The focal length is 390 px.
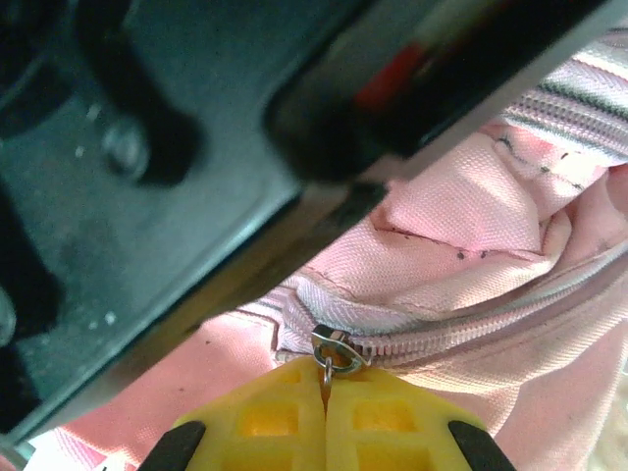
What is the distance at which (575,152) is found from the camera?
0.325 ft

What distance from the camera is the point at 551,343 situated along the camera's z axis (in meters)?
0.115

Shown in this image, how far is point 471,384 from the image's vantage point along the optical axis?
110mm

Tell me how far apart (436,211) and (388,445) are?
0.205 feet

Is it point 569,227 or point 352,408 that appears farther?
point 569,227

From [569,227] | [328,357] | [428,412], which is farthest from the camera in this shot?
[569,227]

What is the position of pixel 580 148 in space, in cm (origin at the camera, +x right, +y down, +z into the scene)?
(6.7, -2.3, 9.6)

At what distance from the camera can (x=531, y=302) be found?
0.366 ft

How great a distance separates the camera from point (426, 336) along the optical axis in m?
0.101

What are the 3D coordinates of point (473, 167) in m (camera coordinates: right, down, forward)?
(0.041, -0.019, 0.099)

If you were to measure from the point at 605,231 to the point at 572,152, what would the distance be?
31 mm

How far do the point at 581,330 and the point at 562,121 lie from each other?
0.065 meters

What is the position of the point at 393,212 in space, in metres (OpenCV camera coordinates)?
(0.021, -0.007, 0.102)

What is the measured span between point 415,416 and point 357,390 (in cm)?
1.3

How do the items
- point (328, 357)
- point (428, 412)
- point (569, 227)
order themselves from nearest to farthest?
point (428, 412), point (328, 357), point (569, 227)

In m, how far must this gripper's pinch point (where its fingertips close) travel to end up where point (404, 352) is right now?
0.024

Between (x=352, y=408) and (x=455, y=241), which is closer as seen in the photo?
(x=352, y=408)

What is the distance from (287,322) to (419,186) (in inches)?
2.00

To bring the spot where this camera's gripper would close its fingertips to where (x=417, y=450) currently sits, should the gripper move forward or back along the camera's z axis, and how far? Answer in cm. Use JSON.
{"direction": "back", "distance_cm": 3.6}

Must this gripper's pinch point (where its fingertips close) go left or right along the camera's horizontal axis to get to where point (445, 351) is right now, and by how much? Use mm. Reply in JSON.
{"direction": "right", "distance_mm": 35}

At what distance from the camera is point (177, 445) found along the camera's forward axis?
0.058 m

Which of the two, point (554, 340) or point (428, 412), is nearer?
point (428, 412)

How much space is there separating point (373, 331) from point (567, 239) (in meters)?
0.067

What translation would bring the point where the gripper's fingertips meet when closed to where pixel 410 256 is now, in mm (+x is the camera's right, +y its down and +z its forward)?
(23, -30, 9)

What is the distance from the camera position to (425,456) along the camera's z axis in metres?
0.057

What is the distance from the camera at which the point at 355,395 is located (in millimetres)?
72

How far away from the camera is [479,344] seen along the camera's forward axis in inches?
4.39
